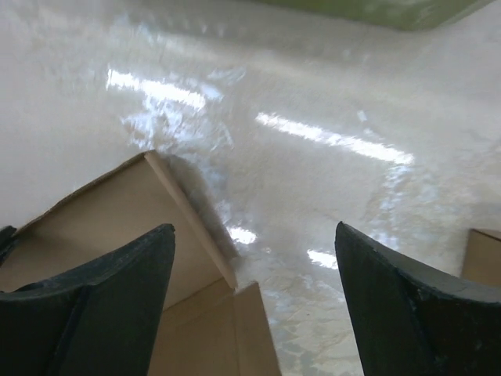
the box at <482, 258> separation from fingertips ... 22 cm
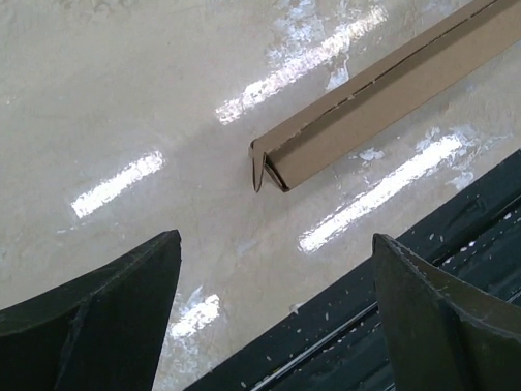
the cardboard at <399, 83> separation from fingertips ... 11 cm
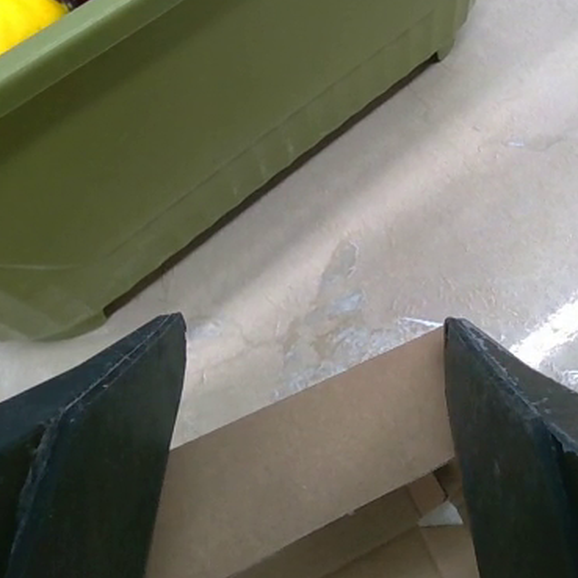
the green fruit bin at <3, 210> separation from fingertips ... 12 cm
